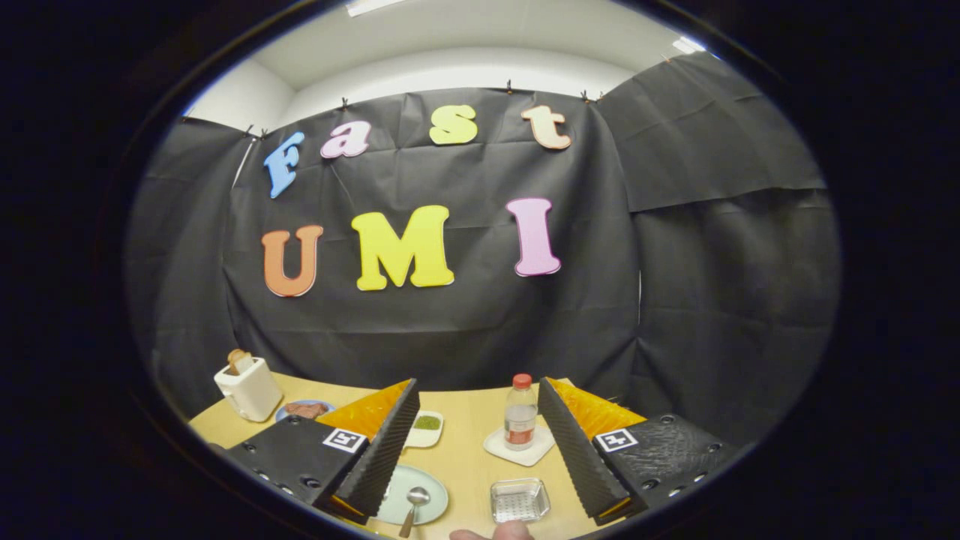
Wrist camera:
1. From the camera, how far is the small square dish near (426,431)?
415 millimeters
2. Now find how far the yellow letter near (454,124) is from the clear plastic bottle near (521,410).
1079 millimeters
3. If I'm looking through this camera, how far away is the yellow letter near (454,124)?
795 millimeters
